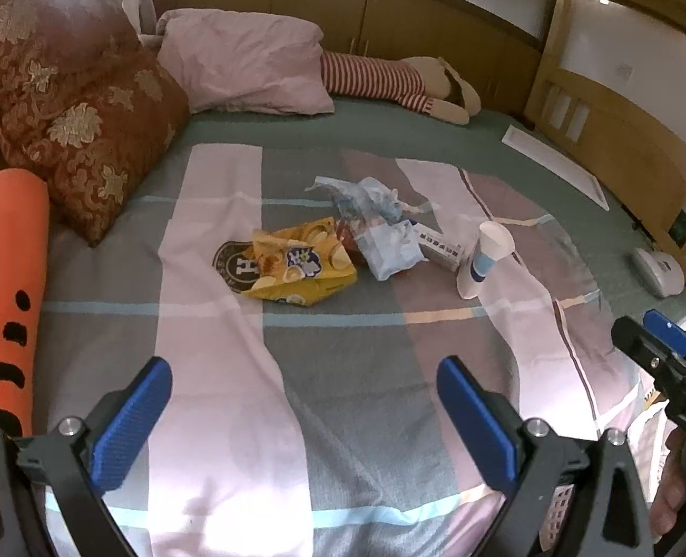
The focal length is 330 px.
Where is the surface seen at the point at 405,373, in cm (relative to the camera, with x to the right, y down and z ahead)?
(6.4, 9.4, 30.9)

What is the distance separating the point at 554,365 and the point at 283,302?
35.7 centimetres

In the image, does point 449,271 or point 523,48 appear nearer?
point 449,271

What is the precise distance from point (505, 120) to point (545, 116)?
337 mm

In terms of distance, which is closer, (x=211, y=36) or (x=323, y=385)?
(x=323, y=385)

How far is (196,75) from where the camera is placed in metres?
0.608

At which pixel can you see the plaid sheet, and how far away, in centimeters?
[221,351], 27.9 centimeters

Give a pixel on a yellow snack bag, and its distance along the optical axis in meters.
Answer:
(300, 267), 0.321 meters

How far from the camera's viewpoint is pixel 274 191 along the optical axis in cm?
47.1

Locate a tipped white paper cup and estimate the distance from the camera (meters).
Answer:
[484, 259], 0.366 meters

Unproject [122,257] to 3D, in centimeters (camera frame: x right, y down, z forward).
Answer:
(-26.1, -2.4, 32.1)

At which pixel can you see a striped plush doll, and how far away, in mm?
(395, 82), 942 mm

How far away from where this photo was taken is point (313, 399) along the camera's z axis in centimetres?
27.0

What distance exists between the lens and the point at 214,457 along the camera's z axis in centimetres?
21.2

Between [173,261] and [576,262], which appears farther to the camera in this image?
[576,262]

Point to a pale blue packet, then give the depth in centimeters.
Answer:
(390, 248), 36.1 centimeters

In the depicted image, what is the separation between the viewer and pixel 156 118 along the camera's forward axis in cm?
41.2

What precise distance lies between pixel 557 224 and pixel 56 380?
2.780 ft

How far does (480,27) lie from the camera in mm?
1102

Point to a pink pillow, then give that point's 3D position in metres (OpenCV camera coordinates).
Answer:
(247,61), at (-0.225, -0.552, 0.662)

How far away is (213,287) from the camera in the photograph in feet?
1.058

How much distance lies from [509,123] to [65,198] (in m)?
1.653

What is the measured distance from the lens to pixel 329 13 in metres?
0.980
